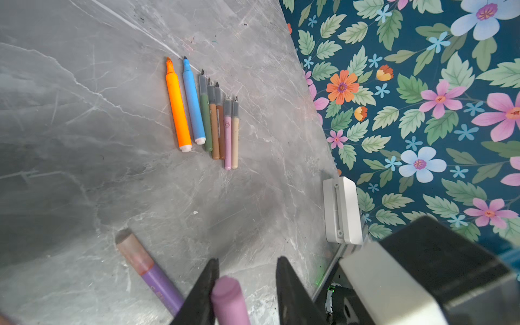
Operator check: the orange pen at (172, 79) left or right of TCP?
Left

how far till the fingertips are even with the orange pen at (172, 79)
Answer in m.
0.199 m

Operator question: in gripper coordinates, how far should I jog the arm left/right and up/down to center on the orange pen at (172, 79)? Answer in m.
0.098 m left and 0.074 m up

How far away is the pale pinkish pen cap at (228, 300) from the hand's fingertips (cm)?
3.0 cm

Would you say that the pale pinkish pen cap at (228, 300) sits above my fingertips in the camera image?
No

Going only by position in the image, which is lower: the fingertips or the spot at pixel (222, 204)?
The fingertips

